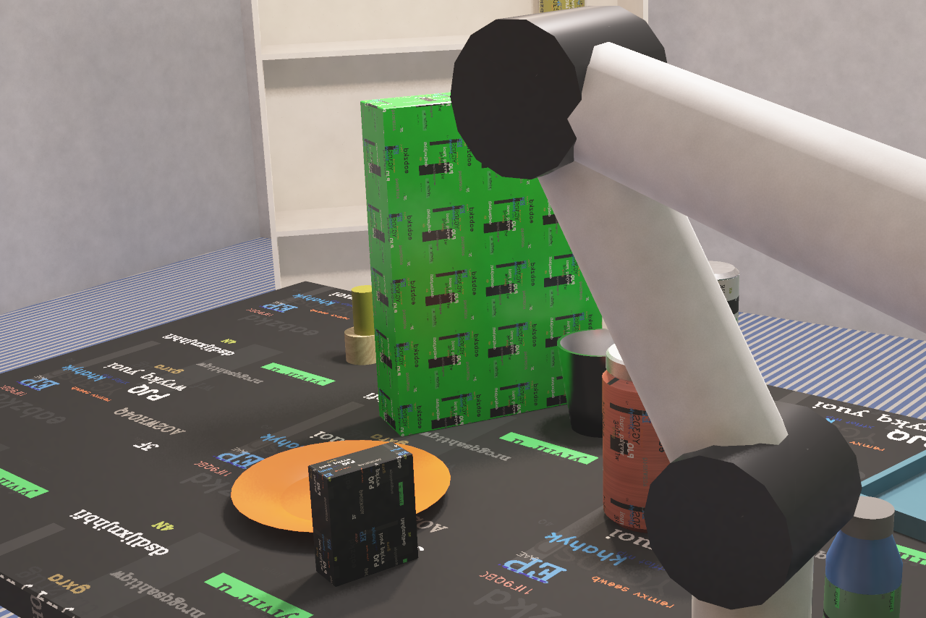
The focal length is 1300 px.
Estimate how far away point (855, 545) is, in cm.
73.5
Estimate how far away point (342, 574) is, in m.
0.898
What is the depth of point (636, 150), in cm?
61.2
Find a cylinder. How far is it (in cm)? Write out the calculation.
Pixel: (362, 310)
Edge pixels: (361, 286), (364, 335)
Apparent span = sqrt((364 - 361)**2 + (335 - 286)**2) = 49 px
Physical span ~ 5.1 cm
Depth = focal length * physical span / apparent span = 1300 * 5.1 / 49 = 135.3 cm
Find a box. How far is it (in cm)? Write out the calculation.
Pixel: (363, 512)
Edge pixels: (359, 450), (369, 574)
Apparent span = sqrt((369 - 359)**2 + (574 - 450)**2) = 124 px
Physical span ~ 8.8 cm
Depth = focal length * physical span / apparent span = 1300 * 8.8 / 124 = 92.3 cm
